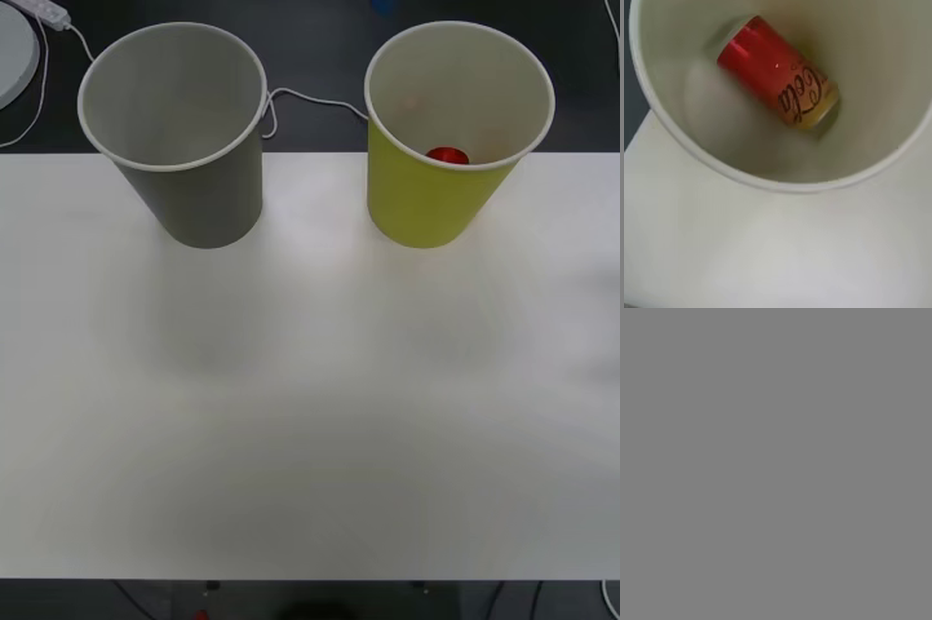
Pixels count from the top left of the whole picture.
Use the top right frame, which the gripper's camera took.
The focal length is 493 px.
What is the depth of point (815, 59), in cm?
52.8
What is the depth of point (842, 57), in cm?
48.7
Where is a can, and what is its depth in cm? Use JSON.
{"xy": [779, 77], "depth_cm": 46.8}
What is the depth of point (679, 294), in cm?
49.1
